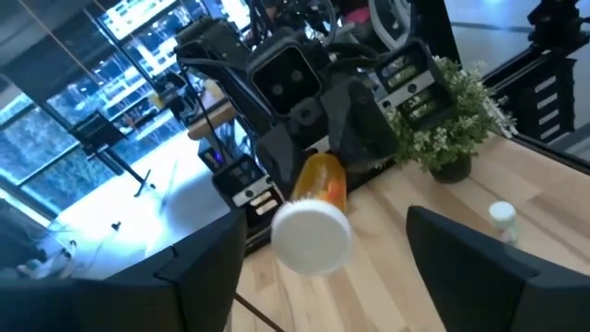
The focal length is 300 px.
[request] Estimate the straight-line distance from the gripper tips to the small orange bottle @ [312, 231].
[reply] 1.2 cm
